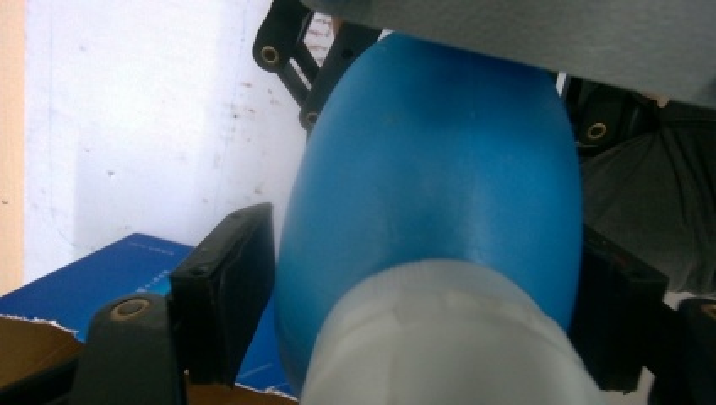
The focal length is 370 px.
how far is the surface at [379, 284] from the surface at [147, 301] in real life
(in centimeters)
They're about 4.6 centimeters apart.
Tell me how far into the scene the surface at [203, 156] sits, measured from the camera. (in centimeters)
It's roughly 36.7 centimeters from the lens.
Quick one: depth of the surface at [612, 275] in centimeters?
Roughly 7.7 centimeters from the viewpoint.
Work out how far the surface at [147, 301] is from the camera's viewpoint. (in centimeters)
It's roughly 7.1 centimeters from the lens.
